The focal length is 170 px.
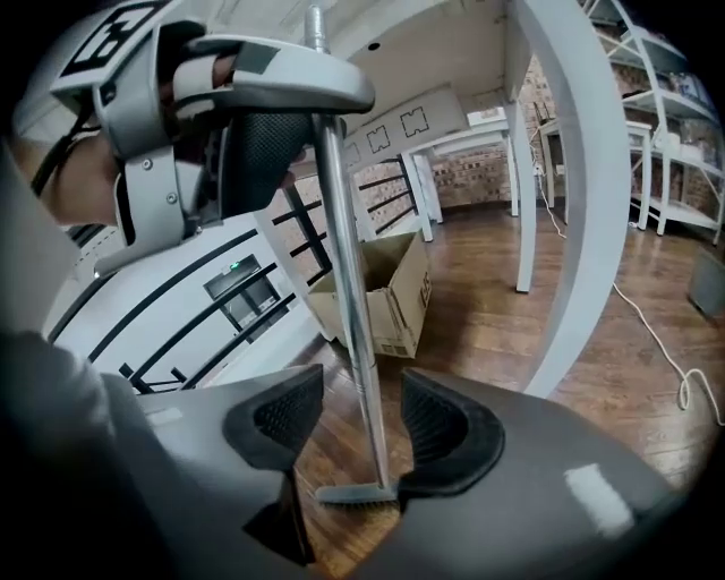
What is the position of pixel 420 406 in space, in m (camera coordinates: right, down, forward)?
(0.028, 0.058, 0.070)

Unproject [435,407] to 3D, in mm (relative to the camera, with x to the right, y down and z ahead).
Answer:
(31, 51, 60)

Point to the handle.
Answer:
(347, 283)

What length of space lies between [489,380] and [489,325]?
208 mm

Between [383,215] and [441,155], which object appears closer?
[441,155]

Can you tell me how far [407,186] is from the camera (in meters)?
1.697

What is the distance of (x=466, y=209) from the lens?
1.626 metres

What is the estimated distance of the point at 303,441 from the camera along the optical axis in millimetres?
72

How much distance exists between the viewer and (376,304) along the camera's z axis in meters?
0.411

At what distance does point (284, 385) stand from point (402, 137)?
0.602m

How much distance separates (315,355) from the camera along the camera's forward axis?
713 millimetres

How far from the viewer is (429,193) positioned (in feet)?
4.949

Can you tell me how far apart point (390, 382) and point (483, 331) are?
1.180ft

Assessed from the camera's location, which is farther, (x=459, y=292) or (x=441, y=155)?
(x=441, y=155)

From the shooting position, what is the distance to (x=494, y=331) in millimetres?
485

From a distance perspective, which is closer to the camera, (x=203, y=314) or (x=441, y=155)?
(x=203, y=314)

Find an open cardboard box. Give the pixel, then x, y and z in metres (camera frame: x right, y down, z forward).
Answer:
(390, 288), at (0.066, 0.005, 0.397)

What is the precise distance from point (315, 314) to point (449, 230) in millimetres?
1324

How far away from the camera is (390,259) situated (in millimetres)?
809
